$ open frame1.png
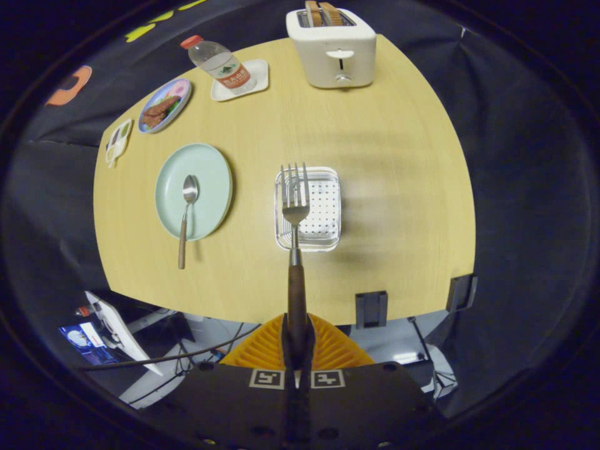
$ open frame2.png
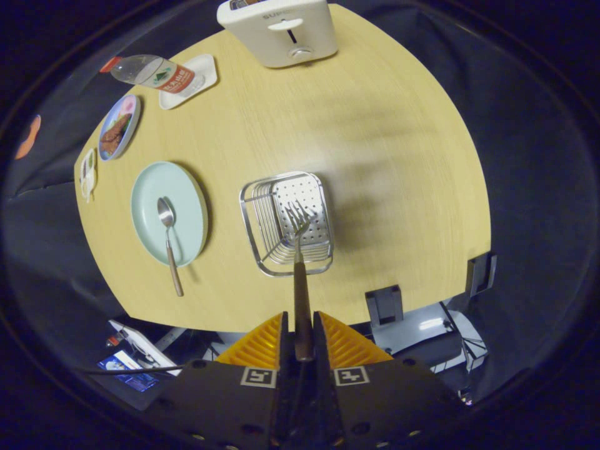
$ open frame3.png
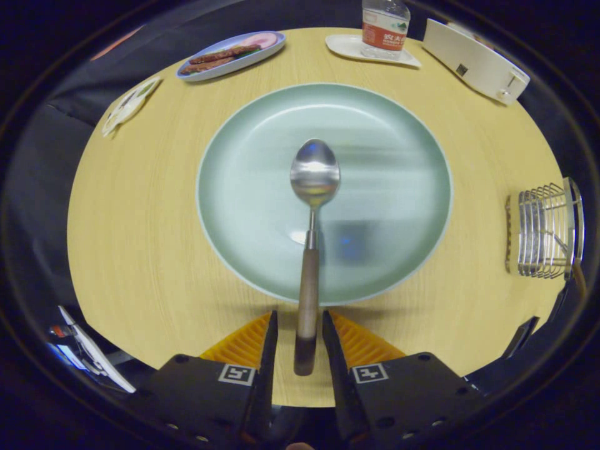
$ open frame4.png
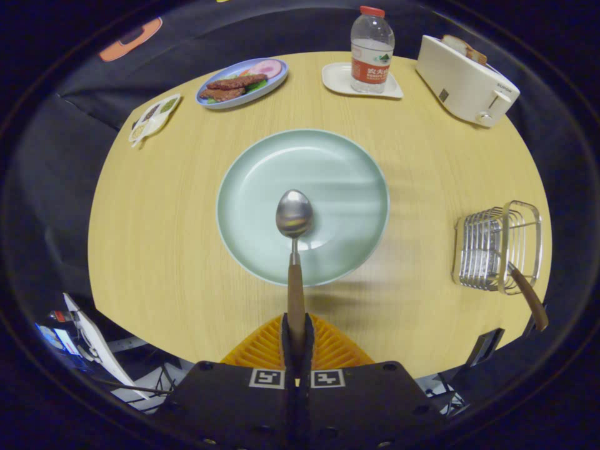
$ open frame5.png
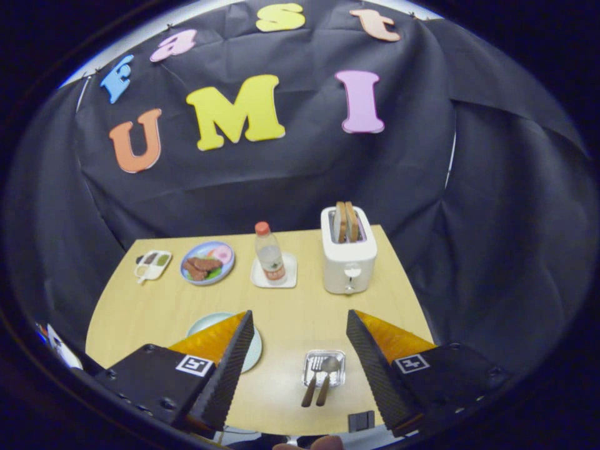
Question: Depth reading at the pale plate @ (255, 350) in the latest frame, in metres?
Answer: 0.356 meters

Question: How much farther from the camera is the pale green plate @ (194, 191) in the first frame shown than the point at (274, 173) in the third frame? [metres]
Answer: 0.185 meters

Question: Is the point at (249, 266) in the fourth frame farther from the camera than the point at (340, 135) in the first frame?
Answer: No

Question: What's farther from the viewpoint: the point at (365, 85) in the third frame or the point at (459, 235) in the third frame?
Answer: The point at (365, 85) in the third frame

